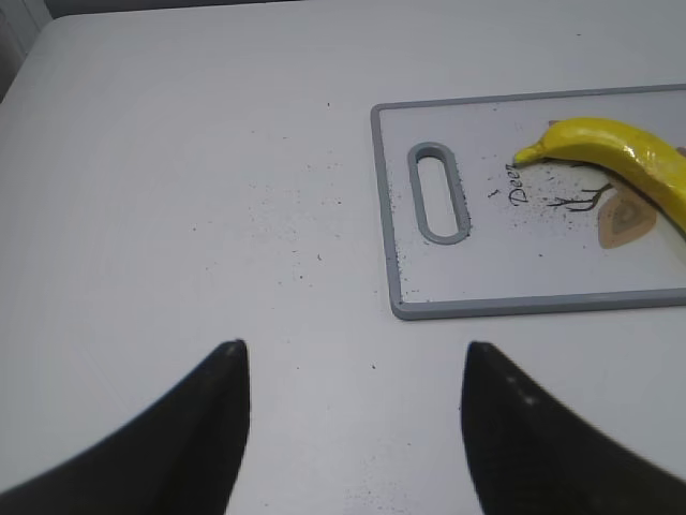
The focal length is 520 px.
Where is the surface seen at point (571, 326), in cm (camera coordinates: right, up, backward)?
(15.5, -5.8, -36.4)

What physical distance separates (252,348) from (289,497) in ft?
0.325

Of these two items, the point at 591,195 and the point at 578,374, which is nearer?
the point at 578,374

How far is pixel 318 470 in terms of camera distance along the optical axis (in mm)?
315

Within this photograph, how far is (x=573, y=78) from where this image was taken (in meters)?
0.519

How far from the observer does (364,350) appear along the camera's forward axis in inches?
14.15

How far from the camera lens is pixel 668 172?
39.7 centimetres

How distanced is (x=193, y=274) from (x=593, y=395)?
11.41 inches

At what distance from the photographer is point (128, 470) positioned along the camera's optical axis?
0.241 feet

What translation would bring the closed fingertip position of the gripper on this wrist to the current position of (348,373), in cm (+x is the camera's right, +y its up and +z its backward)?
(0.0, -5.5, -23.0)

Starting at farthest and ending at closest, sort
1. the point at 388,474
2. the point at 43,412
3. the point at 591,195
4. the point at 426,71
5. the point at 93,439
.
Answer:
the point at 426,71 > the point at 591,195 > the point at 43,412 > the point at 388,474 > the point at 93,439

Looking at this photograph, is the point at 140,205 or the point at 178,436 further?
the point at 140,205

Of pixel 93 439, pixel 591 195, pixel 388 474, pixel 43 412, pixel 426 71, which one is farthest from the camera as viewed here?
pixel 426 71

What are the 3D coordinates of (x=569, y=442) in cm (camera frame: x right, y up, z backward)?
(3.4, -3.1, -8.2)

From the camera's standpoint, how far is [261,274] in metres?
0.400

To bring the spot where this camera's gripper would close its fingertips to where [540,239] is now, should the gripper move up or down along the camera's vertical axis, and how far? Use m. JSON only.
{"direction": "up", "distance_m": 0.034}

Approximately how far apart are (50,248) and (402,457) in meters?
0.314

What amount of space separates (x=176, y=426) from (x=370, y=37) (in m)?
0.552

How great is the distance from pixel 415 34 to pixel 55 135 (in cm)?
37.9

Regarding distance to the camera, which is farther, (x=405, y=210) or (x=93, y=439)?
(x=405, y=210)

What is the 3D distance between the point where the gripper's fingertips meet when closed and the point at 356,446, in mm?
223

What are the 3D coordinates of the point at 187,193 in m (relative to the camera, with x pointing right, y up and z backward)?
(-0.137, 0.041, -0.452)

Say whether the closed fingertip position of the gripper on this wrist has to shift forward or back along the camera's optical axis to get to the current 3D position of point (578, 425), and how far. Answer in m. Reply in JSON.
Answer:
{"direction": "back", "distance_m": 0.036}

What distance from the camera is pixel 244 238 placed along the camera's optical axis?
0.421 meters

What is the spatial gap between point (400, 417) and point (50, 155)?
39.2 centimetres

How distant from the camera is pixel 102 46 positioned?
1.928 ft

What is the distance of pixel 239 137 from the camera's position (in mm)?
491
